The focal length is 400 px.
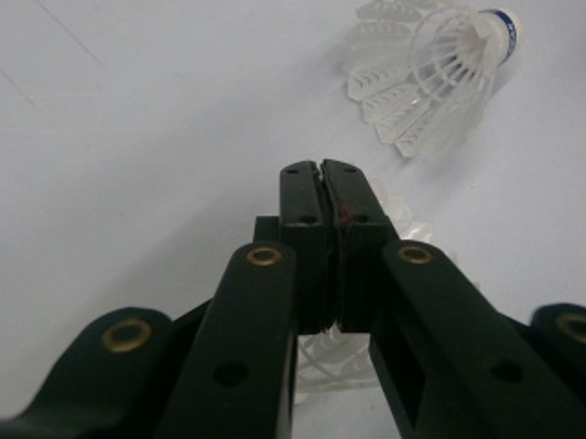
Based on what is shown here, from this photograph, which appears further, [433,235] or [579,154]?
[579,154]

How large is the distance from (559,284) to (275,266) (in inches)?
5.90

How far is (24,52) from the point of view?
0.165 metres

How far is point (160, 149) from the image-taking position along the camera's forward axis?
16.2 cm

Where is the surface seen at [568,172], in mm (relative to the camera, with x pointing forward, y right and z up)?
(184, 129, 22)

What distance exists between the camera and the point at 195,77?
17.2 cm

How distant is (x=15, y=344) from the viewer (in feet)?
0.448

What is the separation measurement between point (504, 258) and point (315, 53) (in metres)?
0.123

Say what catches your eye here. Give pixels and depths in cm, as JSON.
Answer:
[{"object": "white feathered shuttlecock", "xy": [330, 355], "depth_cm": 12.5}]

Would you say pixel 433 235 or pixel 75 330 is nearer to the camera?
pixel 75 330

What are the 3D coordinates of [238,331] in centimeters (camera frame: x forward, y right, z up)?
(6.1, -0.8, -1.7)

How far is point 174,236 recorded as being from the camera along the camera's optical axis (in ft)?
0.503

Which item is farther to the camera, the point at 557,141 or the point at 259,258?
the point at 557,141

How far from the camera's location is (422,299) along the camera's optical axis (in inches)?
2.67

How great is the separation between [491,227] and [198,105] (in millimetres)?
136

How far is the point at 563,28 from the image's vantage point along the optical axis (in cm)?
20.6

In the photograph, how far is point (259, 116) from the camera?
17.1 cm

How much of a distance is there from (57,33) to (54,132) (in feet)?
0.151
